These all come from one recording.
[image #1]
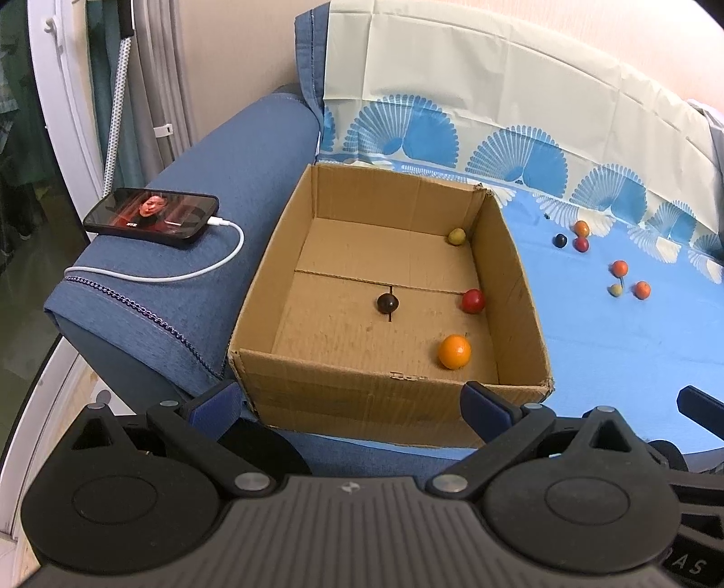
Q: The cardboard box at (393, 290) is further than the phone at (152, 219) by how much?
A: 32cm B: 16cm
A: B
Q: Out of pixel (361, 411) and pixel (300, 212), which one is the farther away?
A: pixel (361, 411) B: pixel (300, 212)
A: B
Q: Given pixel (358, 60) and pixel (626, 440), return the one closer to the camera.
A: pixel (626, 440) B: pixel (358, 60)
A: A
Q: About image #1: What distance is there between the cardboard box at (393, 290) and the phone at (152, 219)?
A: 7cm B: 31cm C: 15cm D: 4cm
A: B
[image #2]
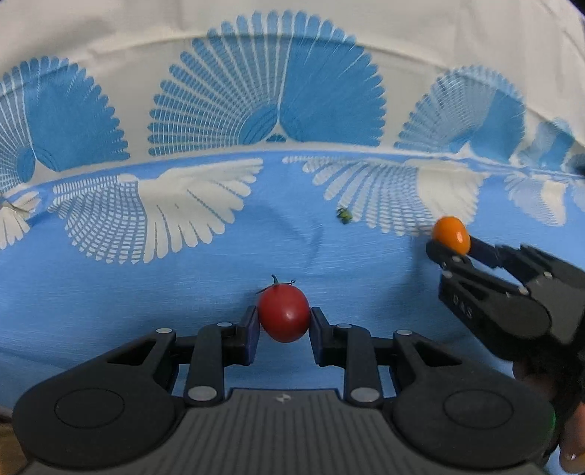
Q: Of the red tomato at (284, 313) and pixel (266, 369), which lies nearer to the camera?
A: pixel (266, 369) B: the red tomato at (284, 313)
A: B
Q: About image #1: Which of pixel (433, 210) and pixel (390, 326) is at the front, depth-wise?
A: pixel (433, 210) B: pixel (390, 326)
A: B
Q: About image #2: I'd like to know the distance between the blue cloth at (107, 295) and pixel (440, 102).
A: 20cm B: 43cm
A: B
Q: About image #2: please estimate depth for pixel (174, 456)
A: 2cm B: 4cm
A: B
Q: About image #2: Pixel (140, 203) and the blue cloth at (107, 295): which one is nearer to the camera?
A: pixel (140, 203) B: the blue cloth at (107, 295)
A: B
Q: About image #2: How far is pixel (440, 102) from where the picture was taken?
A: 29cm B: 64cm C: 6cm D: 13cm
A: A
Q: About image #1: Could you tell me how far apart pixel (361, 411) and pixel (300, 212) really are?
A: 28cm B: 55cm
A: A
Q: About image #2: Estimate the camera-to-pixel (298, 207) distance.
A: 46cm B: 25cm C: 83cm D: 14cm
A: B
